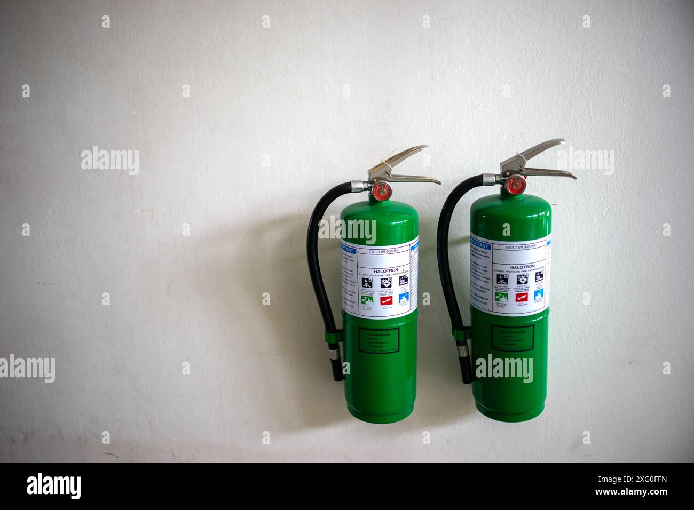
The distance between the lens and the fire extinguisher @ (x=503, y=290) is 135 centimetres.
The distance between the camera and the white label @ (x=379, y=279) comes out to 135 centimetres.
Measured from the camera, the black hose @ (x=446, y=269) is 142 centimetres away.
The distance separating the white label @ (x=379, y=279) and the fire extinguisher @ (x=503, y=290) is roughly 24 centimetres.
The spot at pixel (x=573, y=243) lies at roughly 148 centimetres from the camera.
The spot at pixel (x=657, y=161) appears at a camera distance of 145 centimetres.
